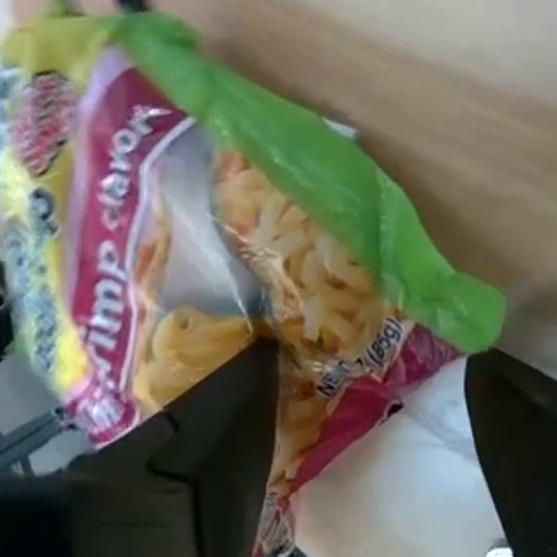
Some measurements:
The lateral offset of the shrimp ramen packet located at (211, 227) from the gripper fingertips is 30 mm left.
